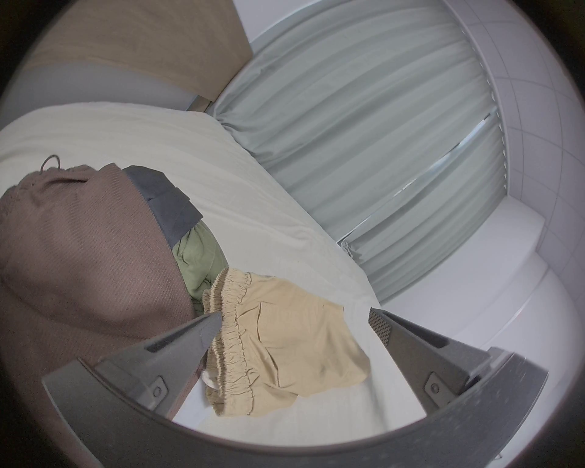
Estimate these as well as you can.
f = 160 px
Assess if point (x=273, y=283) is at a larger distance from the camera than point (x=372, y=231). Write 1 for yes and 0 for no.
Answer: 0
How much distance separates the camera from point (x=334, y=186)?
Answer: ~112.2 cm
Does the camera see point (x=333, y=307) from a shorter distance than point (x=267, y=269)? Write 1 for yes and 0 for no.
Answer: 0
